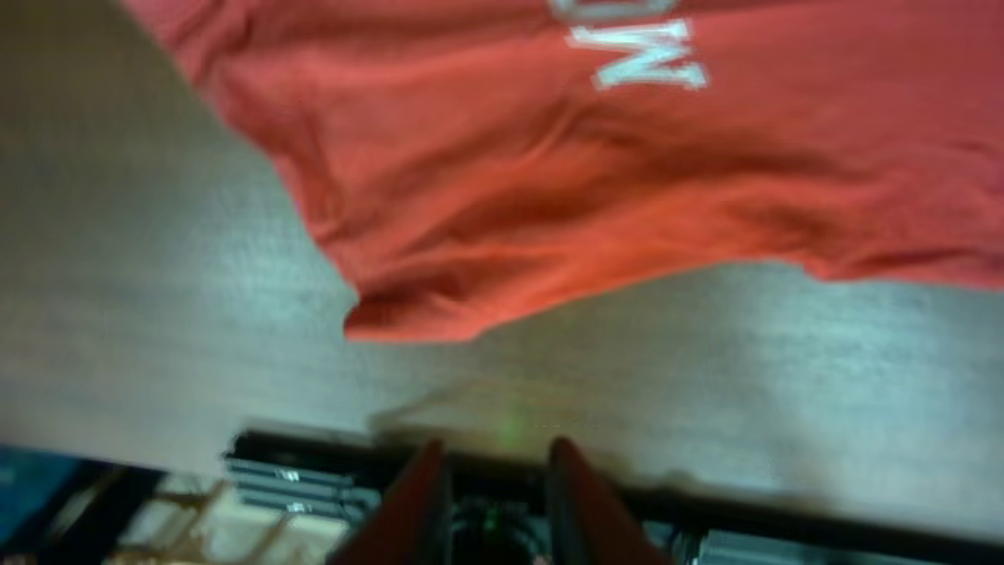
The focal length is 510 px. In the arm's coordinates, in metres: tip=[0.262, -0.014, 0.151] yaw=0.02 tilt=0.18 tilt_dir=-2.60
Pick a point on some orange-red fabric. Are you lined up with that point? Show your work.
Orange-red fabric: pixel (510, 185)
Spot straight below the gripper: (557, 181)
Offset right in the picture ≈ -0.021 m
Offset up in the picture ≈ -0.005 m
Picture right, in the arm's axes = (cos(yaw), sin(yaw)) = (cos(0.02), sin(0.02)) = (1.000, 0.020)
Picture up, in the arm's axes = (-sin(yaw), cos(yaw)) = (-0.020, 1.000)
Move = offset right · picture right + offset up · picture up = -0.021 · (1.000, 0.020) + (-0.005) · (-0.020, 1.000) = (-0.021, -0.005) m
Goal = tip + move = (0.262, -0.014) + (-0.021, -0.005) = (0.241, -0.019) m
Distance to move = √((-0.021)² + (-0.005)²) = 0.022 m
Lined up (within 0.02 m)? 0.022 ≥ 0.02, so no
